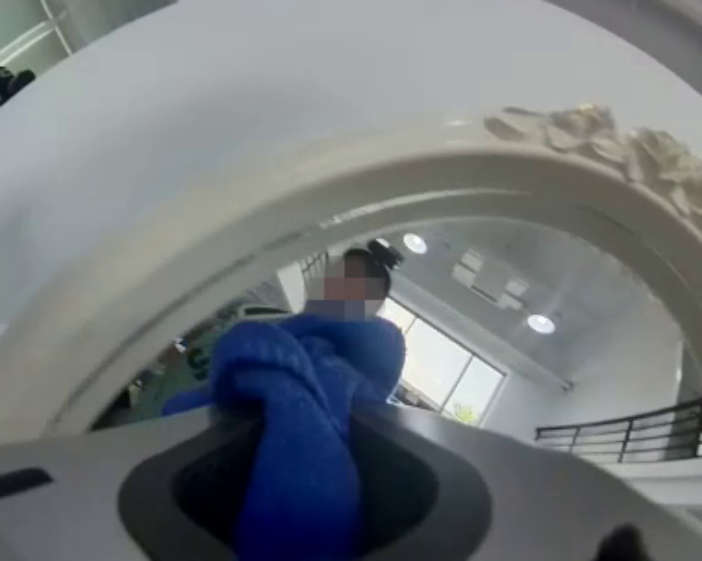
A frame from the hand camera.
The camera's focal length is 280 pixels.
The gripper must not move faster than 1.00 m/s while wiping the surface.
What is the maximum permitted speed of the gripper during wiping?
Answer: The maximum permitted speed is 1.00 m/s.
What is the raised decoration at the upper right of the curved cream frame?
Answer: Carved flowers
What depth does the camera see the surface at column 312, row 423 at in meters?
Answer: 0.082 metres.
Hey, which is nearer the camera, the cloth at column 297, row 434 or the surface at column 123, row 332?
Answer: I'd say the cloth at column 297, row 434.
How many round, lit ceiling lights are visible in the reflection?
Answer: There are two round, lit ceiling lights visible in the reflection.
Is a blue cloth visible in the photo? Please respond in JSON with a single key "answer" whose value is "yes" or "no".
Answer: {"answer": "yes"}
